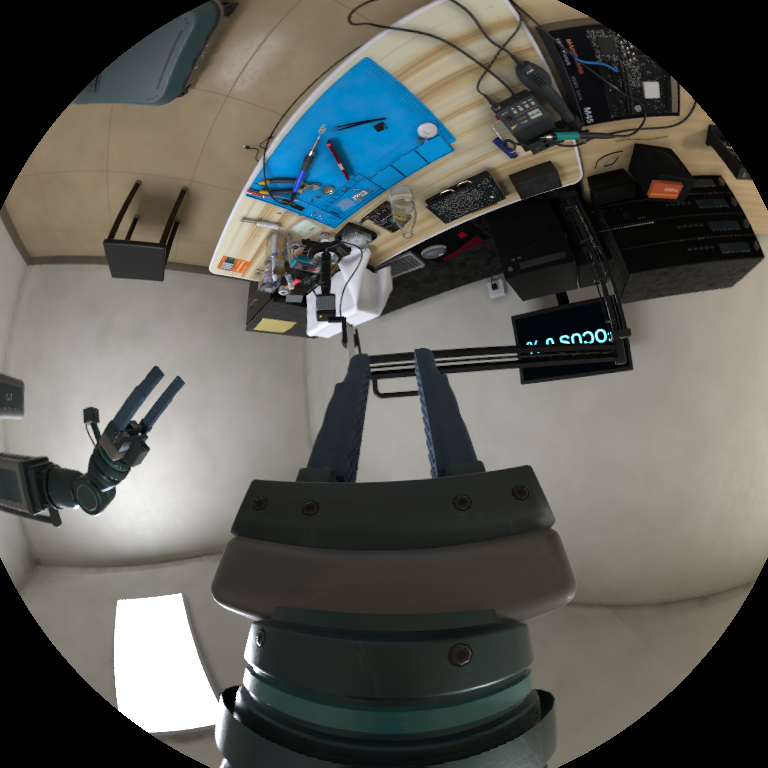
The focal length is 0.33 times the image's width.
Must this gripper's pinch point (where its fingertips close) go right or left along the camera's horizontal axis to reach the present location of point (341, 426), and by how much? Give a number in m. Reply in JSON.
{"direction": "left", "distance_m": 0.022}

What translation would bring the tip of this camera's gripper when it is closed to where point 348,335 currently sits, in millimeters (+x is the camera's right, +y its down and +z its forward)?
(-71, -75, 289)

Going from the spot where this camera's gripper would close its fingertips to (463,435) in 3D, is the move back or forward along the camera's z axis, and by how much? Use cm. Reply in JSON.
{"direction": "back", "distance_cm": 8.0}

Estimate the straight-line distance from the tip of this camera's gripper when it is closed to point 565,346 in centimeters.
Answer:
45.8

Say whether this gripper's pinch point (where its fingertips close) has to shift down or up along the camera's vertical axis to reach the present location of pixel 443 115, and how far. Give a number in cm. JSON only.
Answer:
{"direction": "up", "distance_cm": 52.4}

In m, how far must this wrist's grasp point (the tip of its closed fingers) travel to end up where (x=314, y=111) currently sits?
0.531

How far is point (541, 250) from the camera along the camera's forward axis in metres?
0.571

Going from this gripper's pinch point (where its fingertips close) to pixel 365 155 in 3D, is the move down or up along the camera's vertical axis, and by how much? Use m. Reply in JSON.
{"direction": "up", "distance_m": 0.499}

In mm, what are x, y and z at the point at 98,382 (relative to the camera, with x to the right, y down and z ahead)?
(-2099, -11, 1005)

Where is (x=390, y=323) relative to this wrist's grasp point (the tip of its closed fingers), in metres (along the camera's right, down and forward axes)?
(0.038, -0.389, 1.493)

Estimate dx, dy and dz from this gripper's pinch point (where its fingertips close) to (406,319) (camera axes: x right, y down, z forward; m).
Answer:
(0.137, -0.394, 1.399)

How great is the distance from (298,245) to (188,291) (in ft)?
5.436

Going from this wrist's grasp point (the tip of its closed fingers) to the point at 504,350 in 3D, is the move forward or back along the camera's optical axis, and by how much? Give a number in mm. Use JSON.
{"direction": "forward", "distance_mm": 272}

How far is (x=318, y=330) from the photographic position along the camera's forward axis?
40.21 inches

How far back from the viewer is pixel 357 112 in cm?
28.4

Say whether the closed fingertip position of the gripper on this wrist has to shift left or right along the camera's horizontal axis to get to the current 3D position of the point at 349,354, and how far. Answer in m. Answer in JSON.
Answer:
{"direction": "left", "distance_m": 0.068}

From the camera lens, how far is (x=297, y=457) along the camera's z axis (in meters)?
2.234

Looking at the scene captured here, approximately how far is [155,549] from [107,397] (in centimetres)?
122.8

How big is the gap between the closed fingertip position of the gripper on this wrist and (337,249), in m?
0.389

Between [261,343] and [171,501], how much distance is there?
158.6 cm
